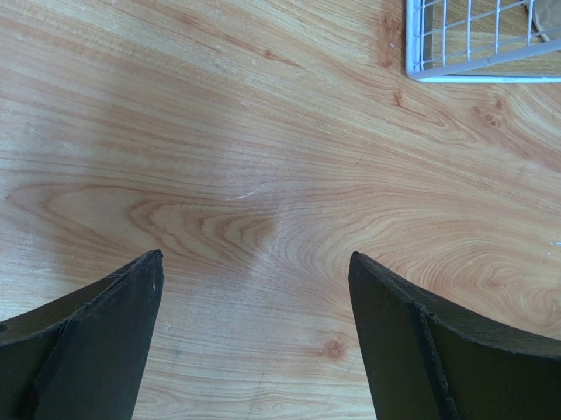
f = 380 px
[INFO] real distance the surface at column 197, row 279 to the surface at column 307, row 279: 59 mm
[INFO] Euclidean distance the surface at column 231, row 185 to the surface at column 314, row 22: 86 mm
[INFO] the surface at column 17, row 63 depth from viewpoint: 130 mm
[INFO] dist the surface at column 17, row 63 to the surface at column 278, row 84: 104 mm
[INFO] the surface at column 314, row 22 z distance from camera: 178 mm
